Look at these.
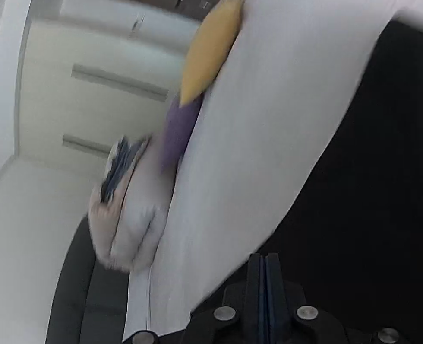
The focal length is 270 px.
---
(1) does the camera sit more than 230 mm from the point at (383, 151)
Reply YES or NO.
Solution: NO
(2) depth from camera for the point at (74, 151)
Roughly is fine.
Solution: ~3169 mm
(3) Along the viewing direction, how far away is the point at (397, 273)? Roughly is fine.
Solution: ~128 mm
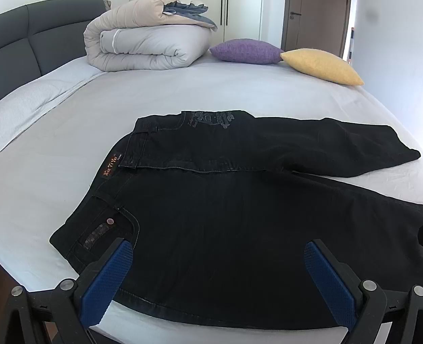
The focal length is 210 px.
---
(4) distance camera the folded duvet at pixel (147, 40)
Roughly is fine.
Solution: ~1029 mm
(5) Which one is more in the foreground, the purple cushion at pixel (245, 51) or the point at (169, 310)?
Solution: The point at (169, 310)
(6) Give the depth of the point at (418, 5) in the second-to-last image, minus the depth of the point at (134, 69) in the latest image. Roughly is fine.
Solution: -1032 mm
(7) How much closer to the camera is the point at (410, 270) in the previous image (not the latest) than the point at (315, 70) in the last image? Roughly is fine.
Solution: 757 mm
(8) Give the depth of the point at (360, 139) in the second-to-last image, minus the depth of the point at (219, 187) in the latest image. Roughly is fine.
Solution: -155 mm
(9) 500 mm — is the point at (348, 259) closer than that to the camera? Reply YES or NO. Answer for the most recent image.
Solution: YES
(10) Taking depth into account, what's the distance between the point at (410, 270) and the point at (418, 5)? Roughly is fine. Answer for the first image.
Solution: ~227 mm
